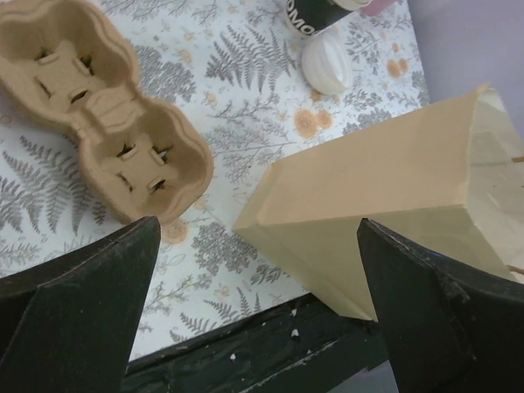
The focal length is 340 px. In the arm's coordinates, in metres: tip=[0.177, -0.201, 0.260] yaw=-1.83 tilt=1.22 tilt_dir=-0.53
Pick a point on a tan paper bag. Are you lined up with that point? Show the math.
Tan paper bag: at (431, 173)
Going straight down, the gripper lands at: (120, 253)
Gap right in the image: about 0.129 m
Gap up in the image: about 0.045 m
Image right, in the arm's axes = (cos(yaw), sin(yaw)) = (cos(-1.83), sin(-1.83)) = (-0.256, -0.967)
Image up, in the arm's axes = (-sin(yaw), cos(yaw)) = (0.967, -0.256)
Move = gap right * image right + gap up * image up = 0.129 * (-0.256, -0.967) + 0.045 * (0.967, -0.256) = (0.010, -0.136) m
Goal = tip + move = (0.177, -0.201) + (0.010, -0.136) = (0.187, -0.337) m
Distance to move = sqrt(0.010^2 + (-0.136)^2) = 0.136 m
Lined up (within 0.02 m)? 0.136 >= 0.02, so no
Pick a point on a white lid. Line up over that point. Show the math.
White lid: at (324, 64)
Going straight down, the gripper lands at: (120, 253)
Gap right in the image: about 0.232 m
Gap up in the image: about 0.268 m
Image right, in the arm's axes = (cos(yaw), sin(yaw)) = (cos(-1.83), sin(-1.83)) = (-0.256, -0.967)
Image up, in the arm's axes = (-sin(yaw), cos(yaw)) = (0.967, -0.256)
Move = gap right * image right + gap up * image up = 0.232 * (-0.256, -0.967) + 0.268 * (0.967, -0.256) = (0.200, -0.293) m
Goal = tip + move = (0.177, -0.201) + (0.200, -0.293) = (0.377, -0.494) m
Distance to move = sqrt(0.200^2 + (-0.293)^2) = 0.355 m
Lined up before moving (within 0.02 m)? 0.355 >= 0.02, so no
